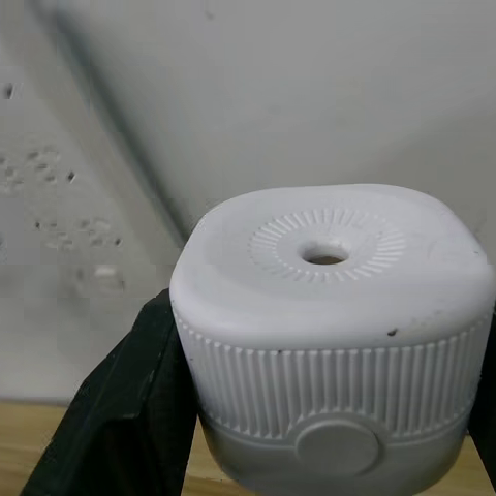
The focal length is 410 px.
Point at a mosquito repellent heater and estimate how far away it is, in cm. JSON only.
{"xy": [333, 305], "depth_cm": 5.8}
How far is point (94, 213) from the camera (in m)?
0.208
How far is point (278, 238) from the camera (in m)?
0.080
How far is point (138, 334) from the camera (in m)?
0.070
